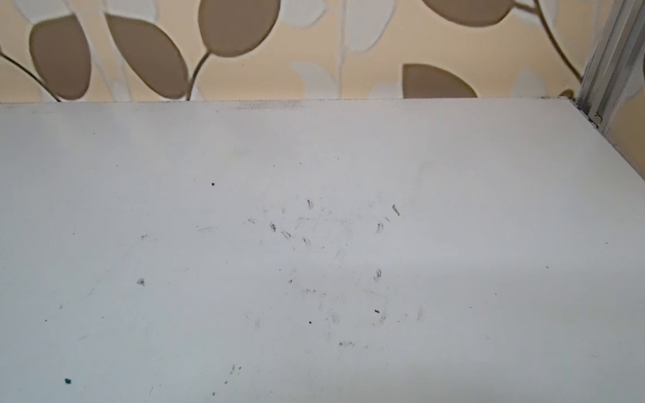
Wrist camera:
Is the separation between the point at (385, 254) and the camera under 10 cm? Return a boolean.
false
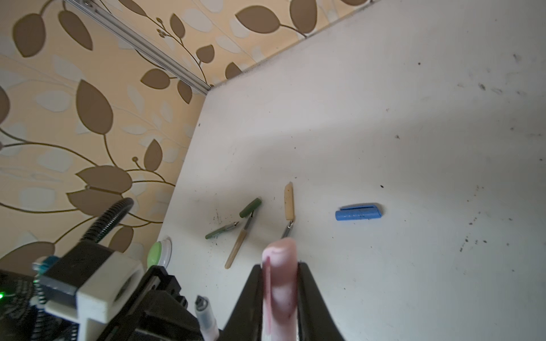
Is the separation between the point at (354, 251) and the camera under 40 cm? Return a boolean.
true
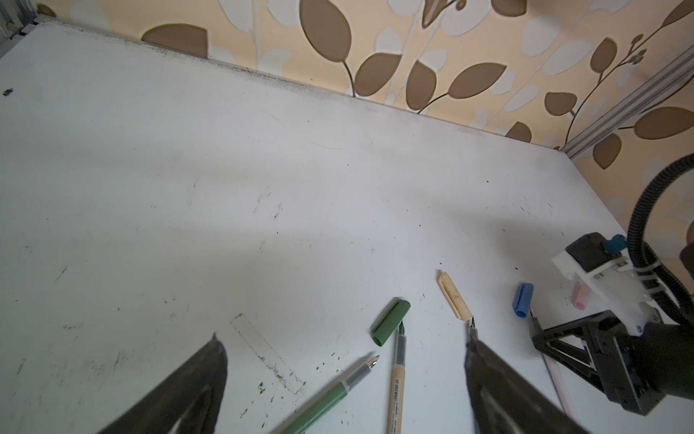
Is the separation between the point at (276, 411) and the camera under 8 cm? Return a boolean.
false
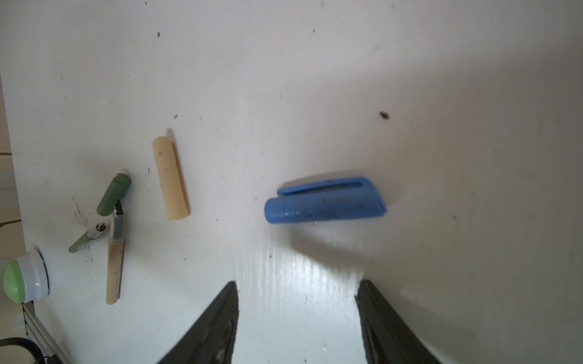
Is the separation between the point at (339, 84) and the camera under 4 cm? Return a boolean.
false
